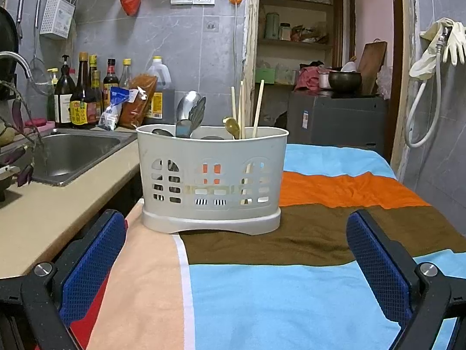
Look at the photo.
is the white perforated utensil holder thinner than 0.3 meters across yes
Please tell me the depth of the striped cloth as seen from the camera. around 0.189 meters
For the steel sink and the white perforated utensil holder, whose distance to the camera is larger? the steel sink
The gold spoon is how far from the camera? around 0.351 meters
